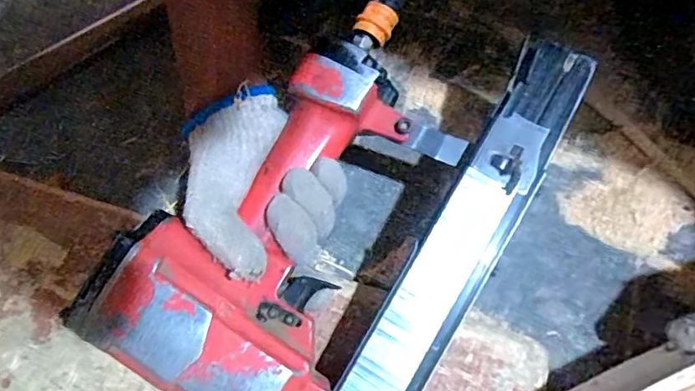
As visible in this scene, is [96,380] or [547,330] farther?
[547,330]

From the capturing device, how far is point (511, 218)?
0.358 m

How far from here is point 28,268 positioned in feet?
1.264

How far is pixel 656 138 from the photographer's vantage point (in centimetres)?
49.2

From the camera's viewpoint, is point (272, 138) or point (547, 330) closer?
point (272, 138)

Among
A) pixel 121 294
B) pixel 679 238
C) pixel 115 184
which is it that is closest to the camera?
pixel 121 294

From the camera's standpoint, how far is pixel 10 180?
0.402 m

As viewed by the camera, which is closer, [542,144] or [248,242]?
[248,242]

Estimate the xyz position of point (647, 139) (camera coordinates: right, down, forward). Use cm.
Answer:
(24.6, -4.9, 48.9)

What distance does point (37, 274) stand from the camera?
0.385m

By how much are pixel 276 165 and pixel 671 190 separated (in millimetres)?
332

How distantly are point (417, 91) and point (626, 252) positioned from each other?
20.8 cm

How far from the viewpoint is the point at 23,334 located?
1.227 ft

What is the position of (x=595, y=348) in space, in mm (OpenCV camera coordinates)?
(179, 112, 438)

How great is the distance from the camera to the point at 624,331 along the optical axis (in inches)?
17.37

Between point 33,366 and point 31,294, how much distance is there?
5.2 cm

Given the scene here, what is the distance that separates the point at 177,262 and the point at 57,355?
139mm

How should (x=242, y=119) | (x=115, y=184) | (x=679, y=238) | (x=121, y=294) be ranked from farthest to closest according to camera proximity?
(x=679, y=238) > (x=115, y=184) > (x=242, y=119) > (x=121, y=294)

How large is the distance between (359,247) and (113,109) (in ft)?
0.790

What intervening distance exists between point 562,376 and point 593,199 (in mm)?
143

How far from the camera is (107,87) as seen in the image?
430mm

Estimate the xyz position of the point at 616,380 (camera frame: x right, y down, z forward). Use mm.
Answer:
(174, 121, 395)

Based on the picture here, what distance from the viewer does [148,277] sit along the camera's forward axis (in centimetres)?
31.7
